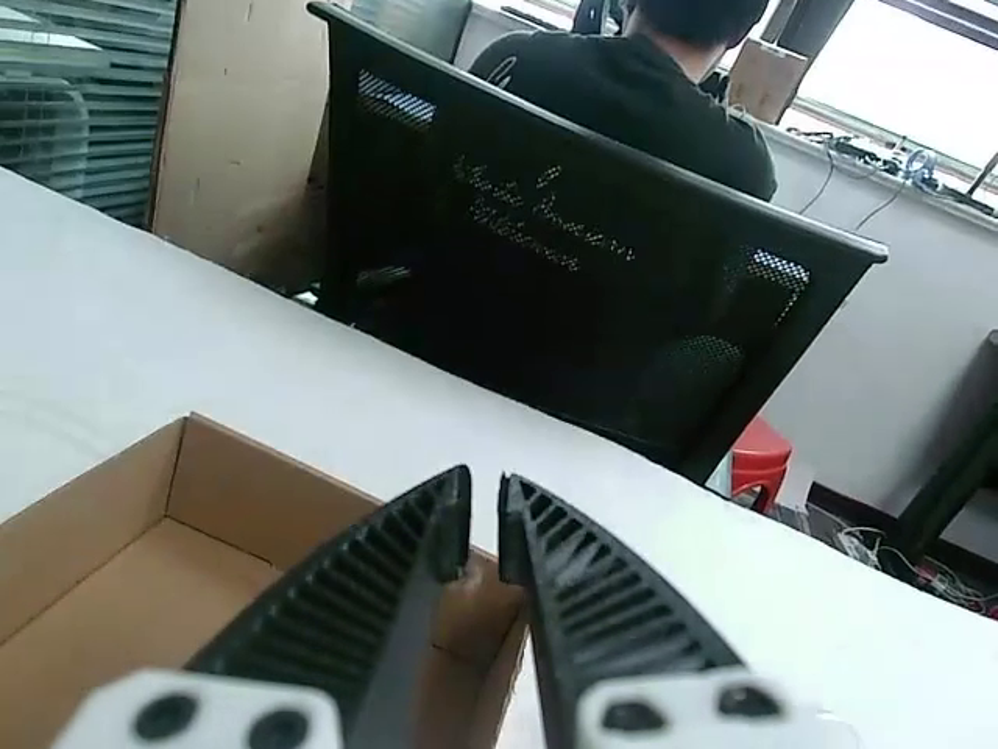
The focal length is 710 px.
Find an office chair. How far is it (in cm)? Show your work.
Position in the image: (593, 297)
Edges: (329, 163), (794, 365)
Apparent span = √((794 - 329)² + (365 - 163)²) = 507 px
True span ≈ 42.2 cm
Depth = focal length × true span / apparent span = 710 × 42.2 / 507 = 59.1 cm
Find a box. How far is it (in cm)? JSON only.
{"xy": [139, 539], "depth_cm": 29.4}
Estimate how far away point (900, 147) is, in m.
1.669
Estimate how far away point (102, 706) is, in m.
0.073
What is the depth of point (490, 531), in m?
0.372
